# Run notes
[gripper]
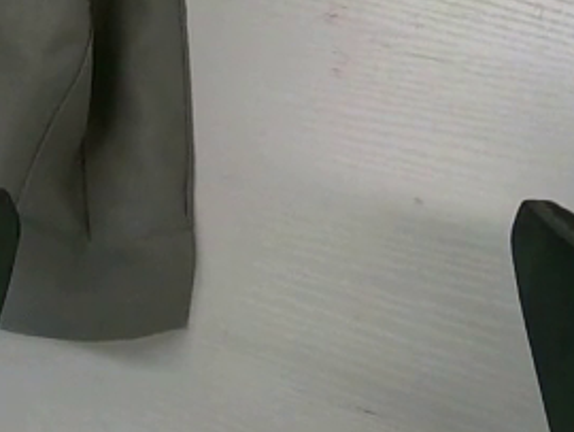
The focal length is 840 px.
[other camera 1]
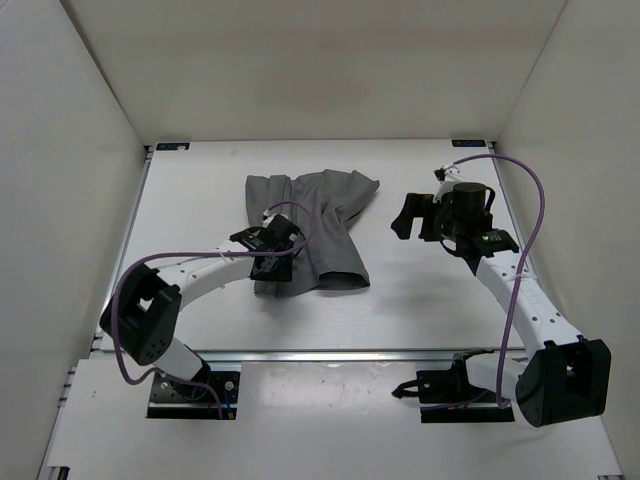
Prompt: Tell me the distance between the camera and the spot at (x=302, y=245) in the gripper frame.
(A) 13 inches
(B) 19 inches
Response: (A) 13 inches

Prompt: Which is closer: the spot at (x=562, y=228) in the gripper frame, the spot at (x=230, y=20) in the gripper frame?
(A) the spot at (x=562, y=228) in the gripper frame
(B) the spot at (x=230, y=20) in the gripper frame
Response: (A) the spot at (x=562, y=228) in the gripper frame

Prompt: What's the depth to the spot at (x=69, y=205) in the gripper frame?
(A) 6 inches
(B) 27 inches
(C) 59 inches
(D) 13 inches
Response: (D) 13 inches

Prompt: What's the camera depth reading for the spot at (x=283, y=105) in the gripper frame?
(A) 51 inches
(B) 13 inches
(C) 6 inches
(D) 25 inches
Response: (B) 13 inches

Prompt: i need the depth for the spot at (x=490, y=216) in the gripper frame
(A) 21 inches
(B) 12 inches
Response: (B) 12 inches

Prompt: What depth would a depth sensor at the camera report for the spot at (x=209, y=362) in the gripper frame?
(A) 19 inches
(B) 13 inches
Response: (B) 13 inches

